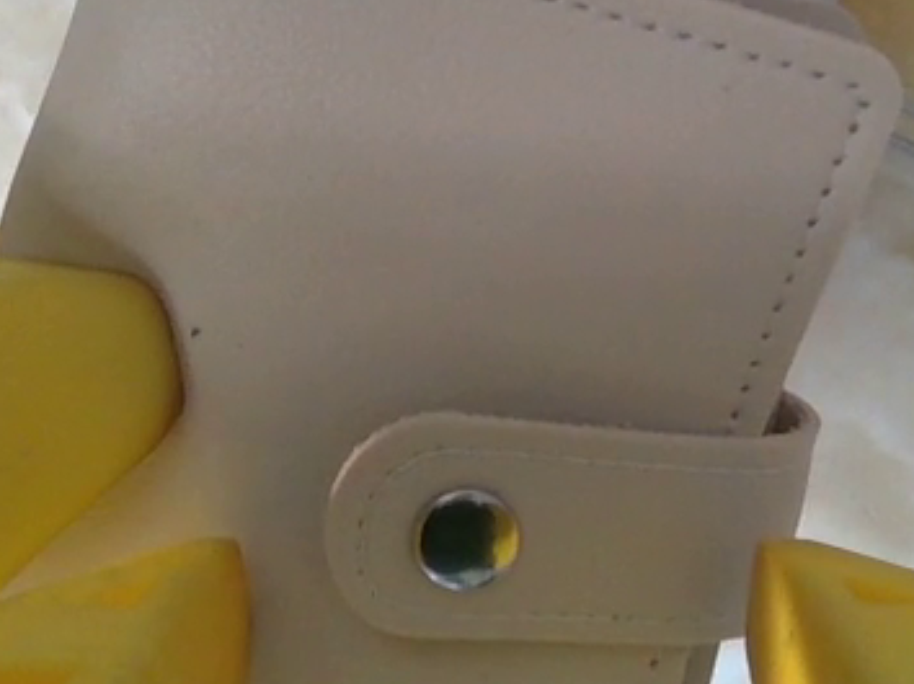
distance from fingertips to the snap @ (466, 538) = 0.7cm.
